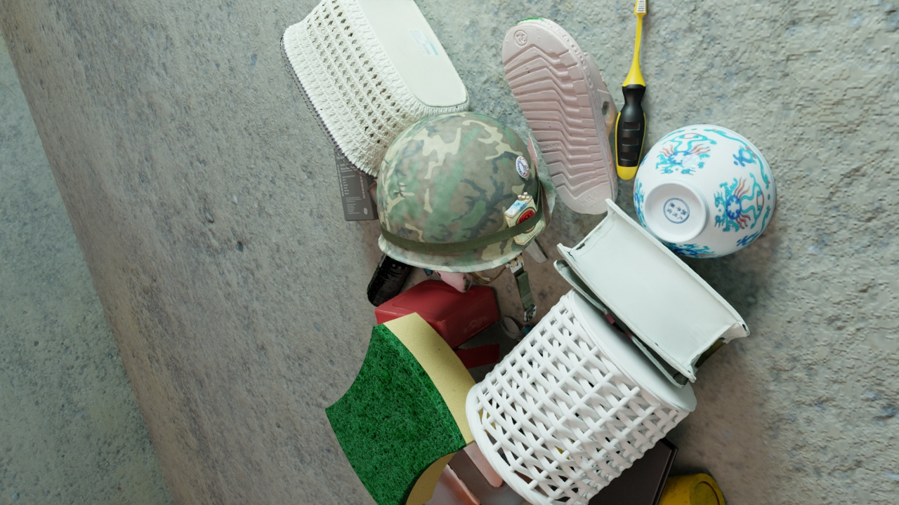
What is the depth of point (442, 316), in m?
0.909
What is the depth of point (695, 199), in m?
0.623
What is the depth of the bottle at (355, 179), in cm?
101.1
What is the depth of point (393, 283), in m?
1.038
